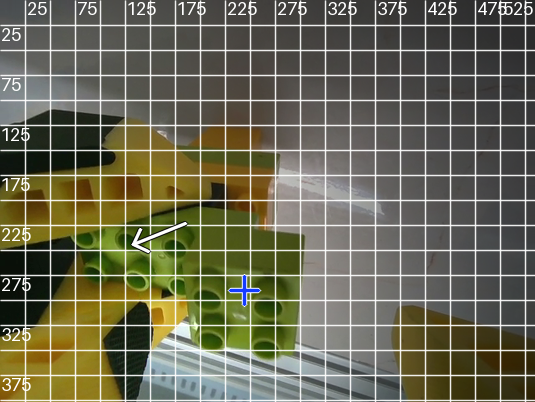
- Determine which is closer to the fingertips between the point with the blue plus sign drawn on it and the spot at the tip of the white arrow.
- The point with the blue plus sign drawn on it.
